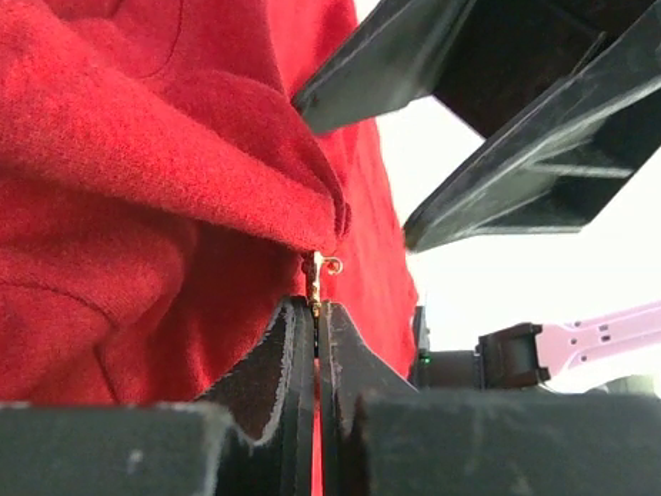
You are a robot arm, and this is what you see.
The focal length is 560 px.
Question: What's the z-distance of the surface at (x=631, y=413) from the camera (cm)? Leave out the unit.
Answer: 3.5

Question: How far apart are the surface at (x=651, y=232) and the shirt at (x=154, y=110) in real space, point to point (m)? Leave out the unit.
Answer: 0.846

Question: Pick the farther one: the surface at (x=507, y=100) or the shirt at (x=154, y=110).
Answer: surface at (x=507, y=100)

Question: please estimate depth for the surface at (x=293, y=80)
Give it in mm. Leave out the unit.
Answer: 307

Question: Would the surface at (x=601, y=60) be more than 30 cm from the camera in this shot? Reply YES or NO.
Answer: NO.

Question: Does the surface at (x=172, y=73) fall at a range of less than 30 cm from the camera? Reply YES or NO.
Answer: YES.

